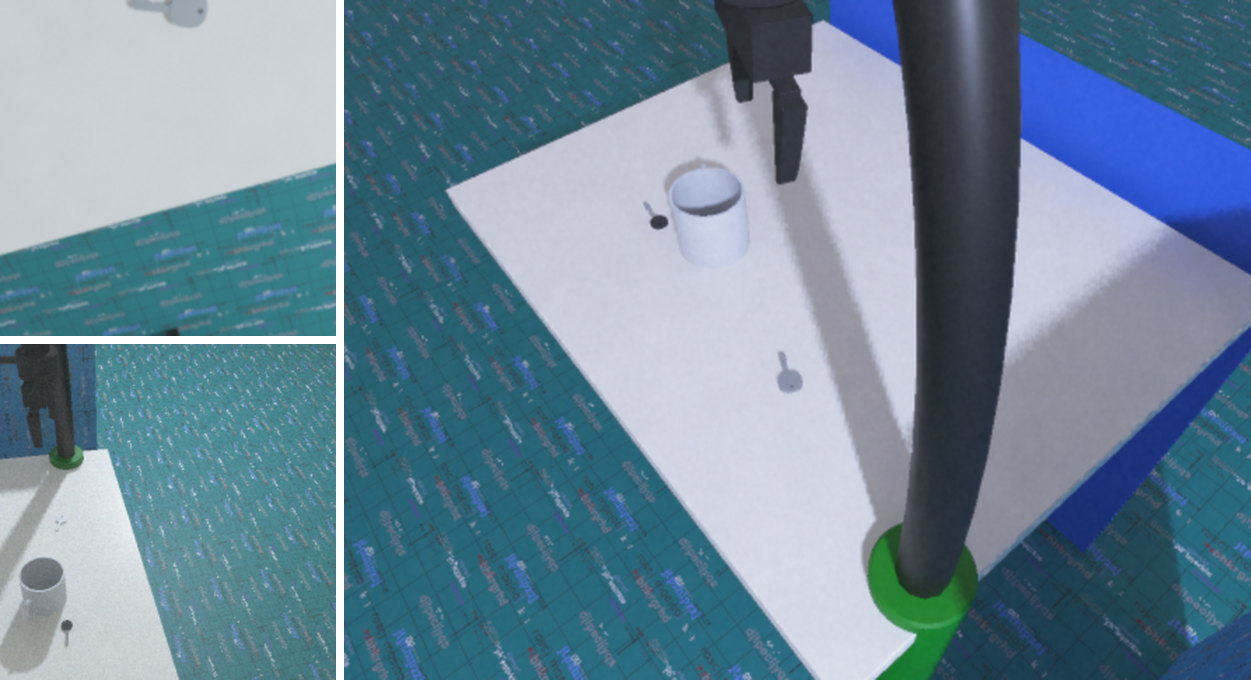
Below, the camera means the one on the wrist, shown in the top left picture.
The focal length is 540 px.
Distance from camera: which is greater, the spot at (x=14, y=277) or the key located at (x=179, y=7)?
the spot at (x=14, y=277)
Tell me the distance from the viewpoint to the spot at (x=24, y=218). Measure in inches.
18 in
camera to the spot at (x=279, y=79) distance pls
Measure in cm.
40 cm
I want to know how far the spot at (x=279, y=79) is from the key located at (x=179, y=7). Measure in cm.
9 cm
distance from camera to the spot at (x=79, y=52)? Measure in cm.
38 cm
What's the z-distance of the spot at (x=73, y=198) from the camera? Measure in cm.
44 cm
